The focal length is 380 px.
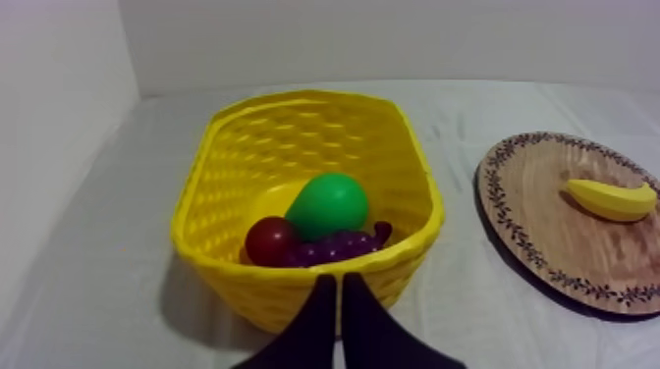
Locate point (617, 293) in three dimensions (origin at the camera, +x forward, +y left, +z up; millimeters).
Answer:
(274, -274, -101)

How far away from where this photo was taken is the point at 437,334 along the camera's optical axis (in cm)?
28.5

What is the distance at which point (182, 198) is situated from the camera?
0.28 metres

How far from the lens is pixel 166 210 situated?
0.42m

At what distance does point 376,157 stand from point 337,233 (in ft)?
0.36

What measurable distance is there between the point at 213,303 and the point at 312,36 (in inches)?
18.44

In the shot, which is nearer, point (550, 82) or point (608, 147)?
point (608, 147)

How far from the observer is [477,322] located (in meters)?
0.29

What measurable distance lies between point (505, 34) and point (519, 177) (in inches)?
13.59

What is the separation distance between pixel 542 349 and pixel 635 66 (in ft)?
2.49

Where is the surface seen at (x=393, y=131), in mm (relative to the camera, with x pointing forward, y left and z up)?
(351, -60, 53)

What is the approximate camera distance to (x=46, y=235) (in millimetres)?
381

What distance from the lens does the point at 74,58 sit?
434mm

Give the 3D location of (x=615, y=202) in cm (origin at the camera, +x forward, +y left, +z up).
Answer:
(33.8, -32.1, -1.6)

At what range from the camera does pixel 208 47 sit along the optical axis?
609 millimetres

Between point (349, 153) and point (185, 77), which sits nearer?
point (349, 153)

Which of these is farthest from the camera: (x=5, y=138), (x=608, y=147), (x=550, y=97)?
(x=550, y=97)

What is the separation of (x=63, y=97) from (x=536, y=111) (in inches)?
28.50

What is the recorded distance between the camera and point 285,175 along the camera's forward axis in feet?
1.40

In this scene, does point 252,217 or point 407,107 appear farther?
point 407,107

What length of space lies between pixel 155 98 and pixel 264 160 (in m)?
0.40

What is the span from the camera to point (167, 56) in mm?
610

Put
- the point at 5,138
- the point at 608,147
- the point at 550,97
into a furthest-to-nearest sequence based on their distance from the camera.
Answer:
the point at 550,97 > the point at 608,147 > the point at 5,138
